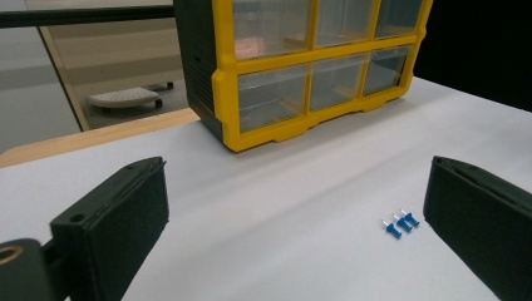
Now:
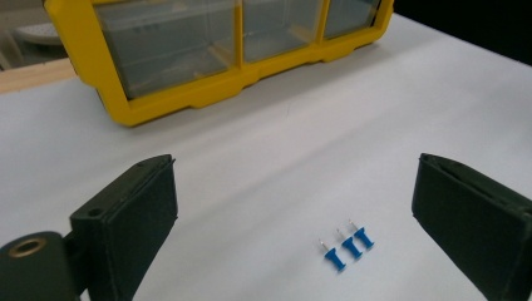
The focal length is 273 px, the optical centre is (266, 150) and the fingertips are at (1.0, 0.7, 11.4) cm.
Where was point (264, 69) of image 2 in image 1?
[322, 116]
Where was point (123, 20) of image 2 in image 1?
[248, 83]
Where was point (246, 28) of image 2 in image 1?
[313, 87]
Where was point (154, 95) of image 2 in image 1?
[253, 131]
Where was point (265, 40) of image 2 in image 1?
[318, 97]
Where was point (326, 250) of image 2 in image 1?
[386, 226]
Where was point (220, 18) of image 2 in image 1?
[290, 83]
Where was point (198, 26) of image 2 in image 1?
[273, 89]
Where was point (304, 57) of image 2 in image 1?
[349, 107]
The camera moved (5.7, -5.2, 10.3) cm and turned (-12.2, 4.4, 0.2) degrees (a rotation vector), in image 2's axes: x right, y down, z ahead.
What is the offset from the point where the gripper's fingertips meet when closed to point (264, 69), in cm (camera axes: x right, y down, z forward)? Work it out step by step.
In image 1: (322, 116)
Lens distortion: small
With the camera's turn undone = (322, 116) rotated by (12.2, -4.4, -0.2) degrees = (302, 55)
Disparity in x = 302 - 264 = 38 px
Pixels from centre = 302 - 266 = 36 px
Depth = (focal length * move right - pixels from centre * move ahead) / disparity = (273 * 5.7 - 36 * 10.3) / 38 = (1556.1 - 370.8) / 38 = 1185.3 / 38 = 31.2 cm
Right of the camera = (x - centre x) * depth / focal length = (264 - 266) * 31.2 / 273 = -0.2 cm
Down from the camera = (y - centre y) * depth / focal length = (69 - 150) * 31.2 / 273 = -9.3 cm
Offset = (right, down, depth) - fingertips = (-0.2, -9.3, 31.2) - (1.0, 0.7, 11.4) = (-1.2, -10.0, 19.8) cm
Would the fingertips close on that exact spot? no
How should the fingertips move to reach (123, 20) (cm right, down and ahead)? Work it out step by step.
In image 1: (248, 83)
Lens distortion: small
With the camera's turn undone = (248, 83) rotated by (12.2, -4.4, -0.2) degrees = (224, 16)
Disparity in x = 224 - 123 = 101 px
Pixels from centre = 224 - 266 = -42 px
Depth = (focal length * move right - pixels from centre * move ahead) / disparity = (273 * 5.7 - (-42) * 10.3) / 101 = (1556.1 - (-432.6)) / 101 = 1988.7 / 101 = 19.7 cm
Right of the camera = (x - centre x) * depth / focal length = (123 - 266) * 19.7 / 273 = -10.3 cm
Down from the camera = (y - centre y) * depth / focal length = (20 - 150) * 19.7 / 273 = -9.4 cm
Offset = (right, down, depth) - fingertips = (-10.3, -9.4, 19.7) - (1.0, 0.7, 11.4) = (-11.3, -10.1, 8.3) cm
Would the fingertips close on that exact spot? no
